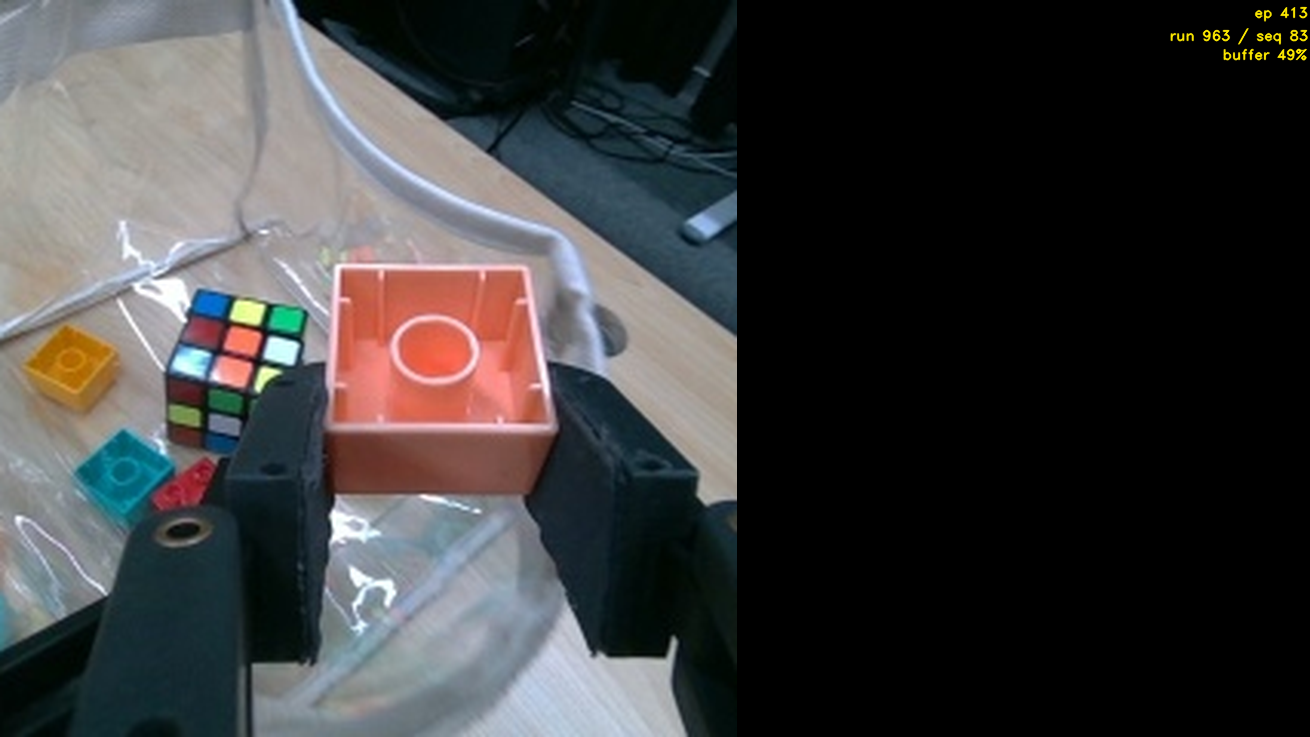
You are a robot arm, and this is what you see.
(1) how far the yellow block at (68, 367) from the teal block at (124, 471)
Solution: 2.7 inches.
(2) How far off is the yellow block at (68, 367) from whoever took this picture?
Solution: 13.0 inches.
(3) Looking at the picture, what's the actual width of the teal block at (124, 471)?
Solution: 1.3 inches.
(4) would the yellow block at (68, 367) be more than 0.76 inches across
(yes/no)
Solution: Yes.
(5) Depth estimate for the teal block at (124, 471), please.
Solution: 11.7 inches.
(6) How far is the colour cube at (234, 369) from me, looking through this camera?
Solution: 11.6 inches.
